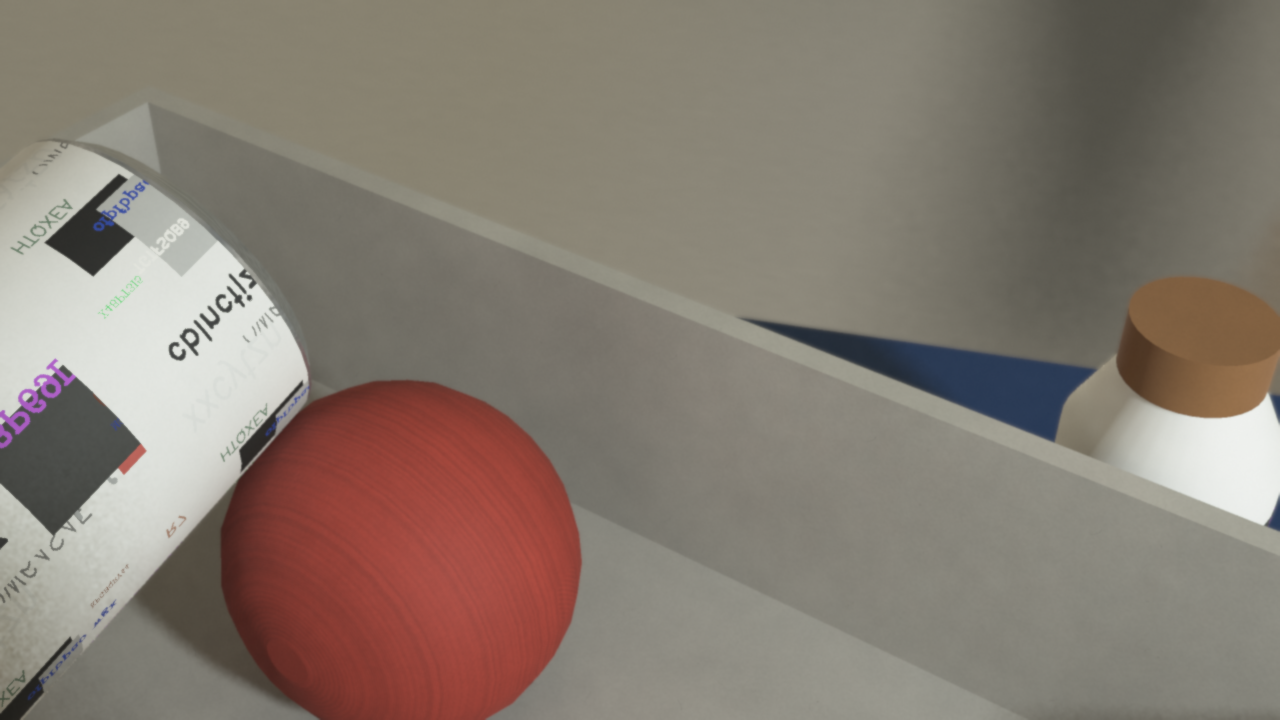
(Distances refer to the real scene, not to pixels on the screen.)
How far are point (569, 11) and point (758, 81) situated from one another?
0.963ft

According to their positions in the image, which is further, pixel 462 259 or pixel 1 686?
pixel 462 259

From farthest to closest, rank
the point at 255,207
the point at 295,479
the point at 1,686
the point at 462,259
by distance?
the point at 255,207
the point at 462,259
the point at 295,479
the point at 1,686

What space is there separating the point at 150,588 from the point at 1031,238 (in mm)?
1420

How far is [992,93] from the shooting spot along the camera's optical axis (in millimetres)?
1948

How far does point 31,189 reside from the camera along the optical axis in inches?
11.74

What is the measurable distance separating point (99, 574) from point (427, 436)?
68 mm

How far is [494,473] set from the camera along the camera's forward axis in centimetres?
32.5

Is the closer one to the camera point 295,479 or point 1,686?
point 1,686

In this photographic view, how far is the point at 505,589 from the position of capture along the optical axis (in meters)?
0.320

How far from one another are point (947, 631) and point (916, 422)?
0.183 feet

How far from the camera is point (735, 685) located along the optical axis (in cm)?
37.3

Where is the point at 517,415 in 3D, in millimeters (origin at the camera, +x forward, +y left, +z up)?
(414, 31, -14)

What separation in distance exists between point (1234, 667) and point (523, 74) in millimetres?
1708

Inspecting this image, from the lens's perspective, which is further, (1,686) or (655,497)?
(655,497)

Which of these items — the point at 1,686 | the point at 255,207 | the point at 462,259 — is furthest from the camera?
the point at 255,207

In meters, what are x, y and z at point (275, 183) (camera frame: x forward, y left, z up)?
(0.422, 0.094, 0.045)

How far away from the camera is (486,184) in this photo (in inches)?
69.56

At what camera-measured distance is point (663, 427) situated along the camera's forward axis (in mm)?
386

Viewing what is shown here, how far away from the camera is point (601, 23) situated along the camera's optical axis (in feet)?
6.812

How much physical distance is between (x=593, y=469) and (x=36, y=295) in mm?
160

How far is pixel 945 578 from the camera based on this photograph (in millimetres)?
359

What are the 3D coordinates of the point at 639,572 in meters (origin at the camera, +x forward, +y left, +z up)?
(0.401, 0.000, -0.052)
